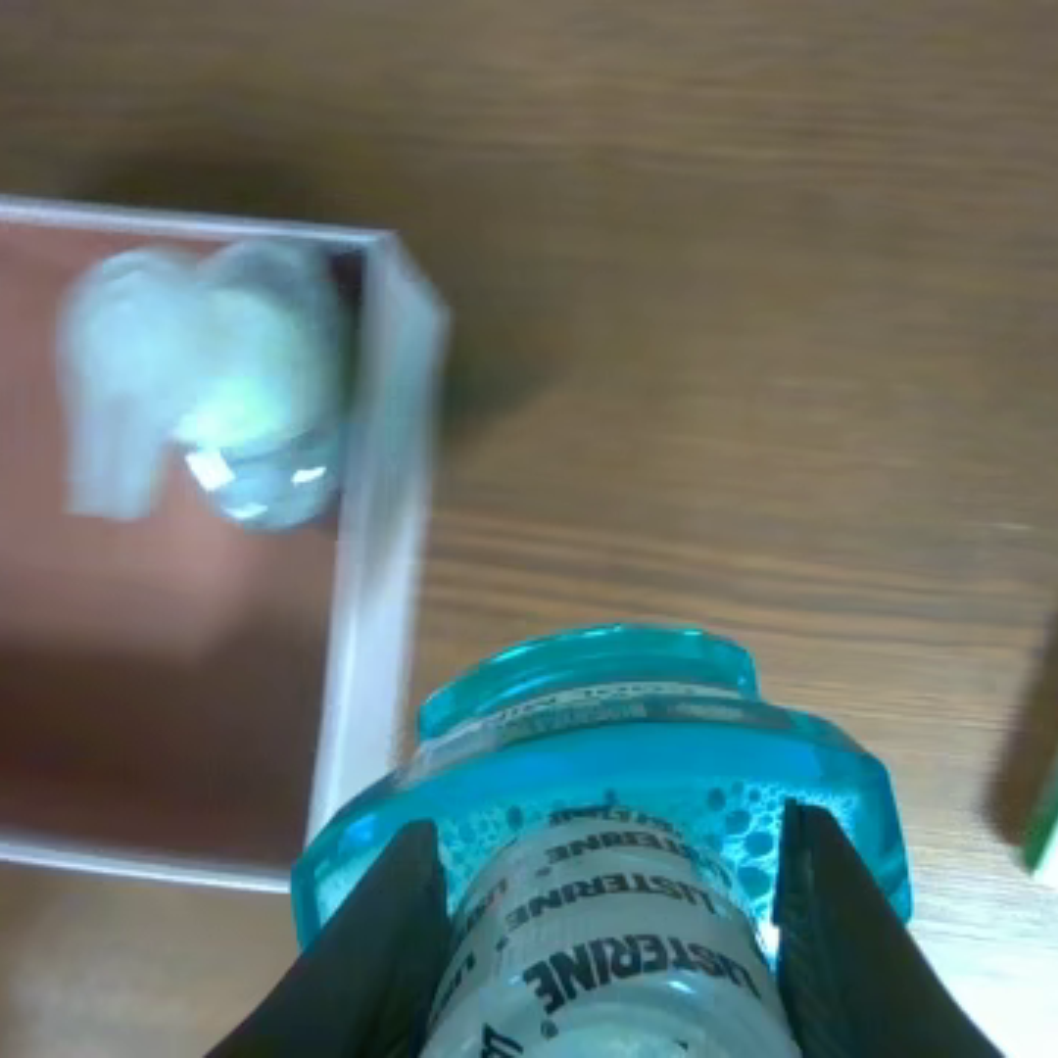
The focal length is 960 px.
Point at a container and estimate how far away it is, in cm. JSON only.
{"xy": [33, 686], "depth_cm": 37.0}
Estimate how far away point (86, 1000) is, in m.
0.368
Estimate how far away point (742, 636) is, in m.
0.355
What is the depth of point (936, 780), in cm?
35.0
